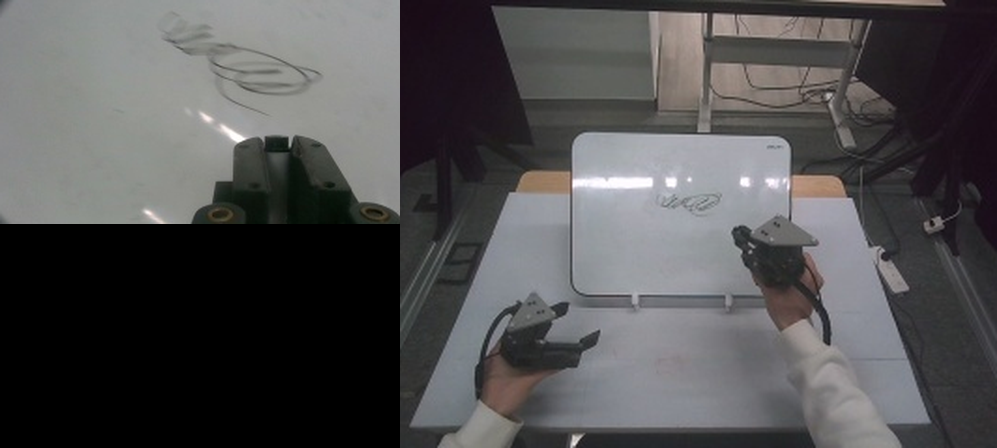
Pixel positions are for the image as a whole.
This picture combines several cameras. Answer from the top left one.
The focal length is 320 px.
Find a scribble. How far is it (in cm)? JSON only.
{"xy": [247, 66], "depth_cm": 20.0}
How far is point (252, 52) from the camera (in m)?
0.202
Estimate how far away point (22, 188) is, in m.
0.214
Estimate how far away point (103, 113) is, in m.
0.215
